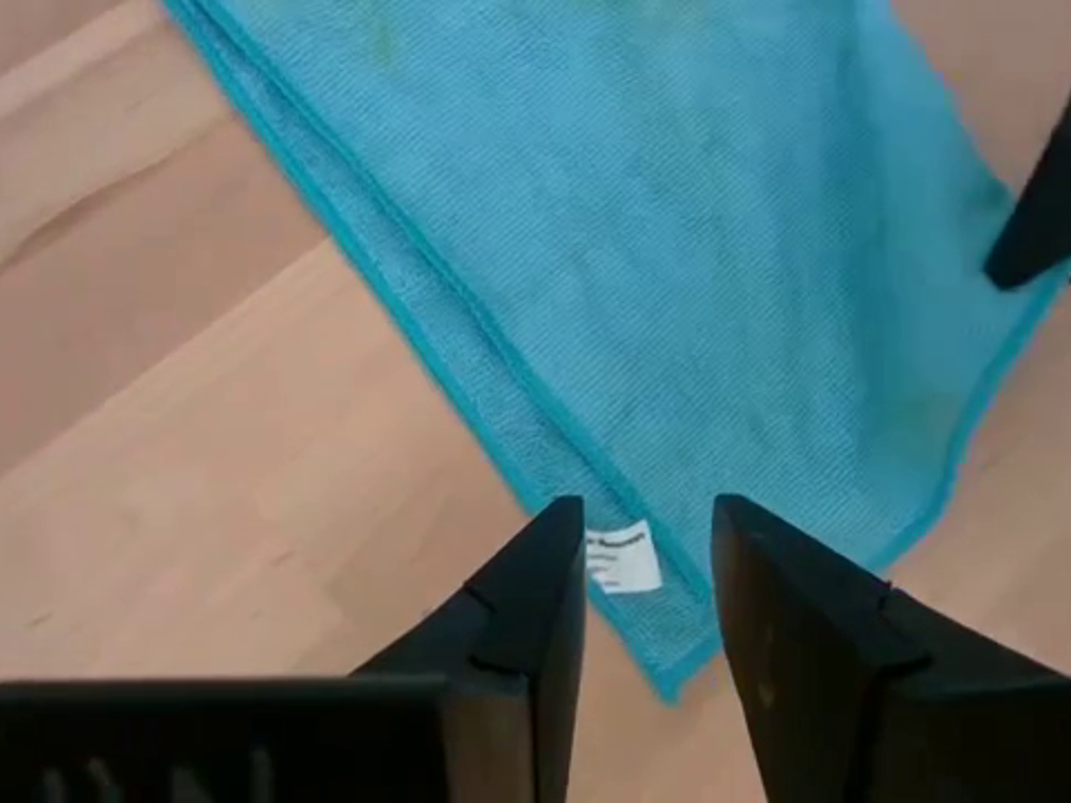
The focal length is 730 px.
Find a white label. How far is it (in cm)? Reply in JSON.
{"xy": [625, 560], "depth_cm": 23.0}
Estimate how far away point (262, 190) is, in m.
0.220
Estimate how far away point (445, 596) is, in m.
0.221
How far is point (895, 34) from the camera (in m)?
0.263
